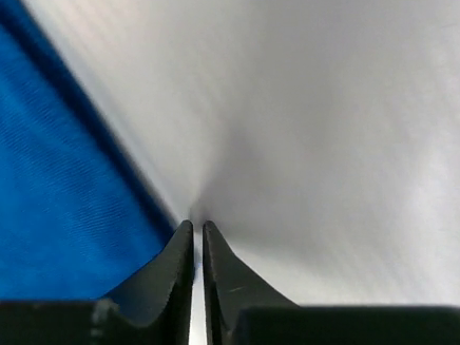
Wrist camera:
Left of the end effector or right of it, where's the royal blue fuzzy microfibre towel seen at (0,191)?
left
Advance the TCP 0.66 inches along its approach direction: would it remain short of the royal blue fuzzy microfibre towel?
Yep
